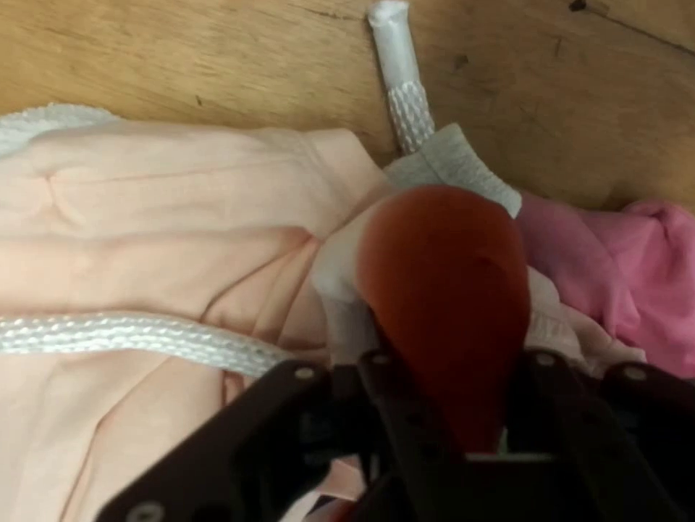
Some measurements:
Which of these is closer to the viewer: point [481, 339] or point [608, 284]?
Point [481, 339]
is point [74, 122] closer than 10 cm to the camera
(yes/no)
No
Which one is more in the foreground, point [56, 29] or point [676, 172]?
Point [56, 29]
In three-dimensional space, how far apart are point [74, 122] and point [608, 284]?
Approx. 20.6 cm
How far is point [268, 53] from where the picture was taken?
Approx. 19.8 cm
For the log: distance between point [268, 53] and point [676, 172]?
Approx. 17.0 cm
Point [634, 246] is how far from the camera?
Approx. 20.2 cm
